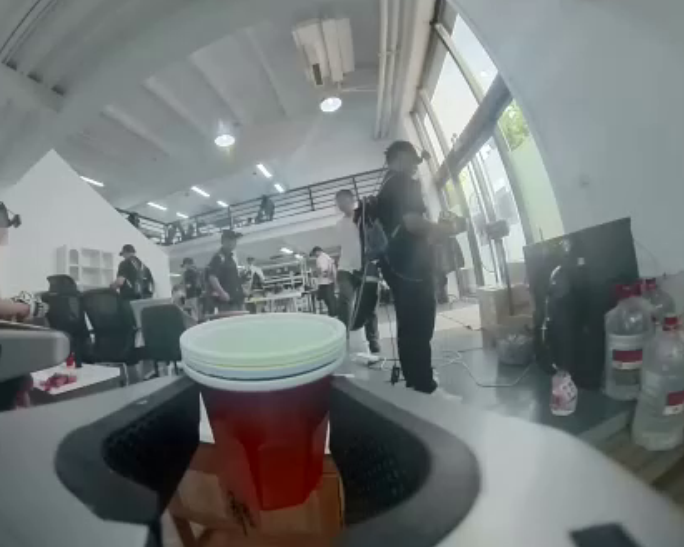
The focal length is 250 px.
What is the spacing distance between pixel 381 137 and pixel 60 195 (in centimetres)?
756.6

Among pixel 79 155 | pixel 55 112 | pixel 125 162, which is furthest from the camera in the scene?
pixel 125 162

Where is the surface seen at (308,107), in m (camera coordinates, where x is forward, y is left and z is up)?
(5.977, 0.694, 4.509)

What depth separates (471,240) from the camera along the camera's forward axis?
15.151 feet

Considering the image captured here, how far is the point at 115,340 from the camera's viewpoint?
4.548 ft

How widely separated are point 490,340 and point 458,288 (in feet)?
10.220

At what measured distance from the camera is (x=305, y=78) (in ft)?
16.267

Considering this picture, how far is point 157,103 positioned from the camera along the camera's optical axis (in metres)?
4.110

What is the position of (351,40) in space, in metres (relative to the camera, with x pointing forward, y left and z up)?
(3.731, -0.474, 4.334)

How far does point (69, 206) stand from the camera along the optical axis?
249.6 centimetres

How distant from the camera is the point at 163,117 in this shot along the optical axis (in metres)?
4.578

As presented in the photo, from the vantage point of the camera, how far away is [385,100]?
505.6 centimetres

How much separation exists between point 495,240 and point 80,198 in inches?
281.15

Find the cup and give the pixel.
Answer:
(267,416)

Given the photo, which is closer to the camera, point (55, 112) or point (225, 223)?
point (55, 112)

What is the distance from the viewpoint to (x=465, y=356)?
2311 mm

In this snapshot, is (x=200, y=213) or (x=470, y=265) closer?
(x=470, y=265)

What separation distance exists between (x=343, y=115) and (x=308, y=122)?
3.421ft
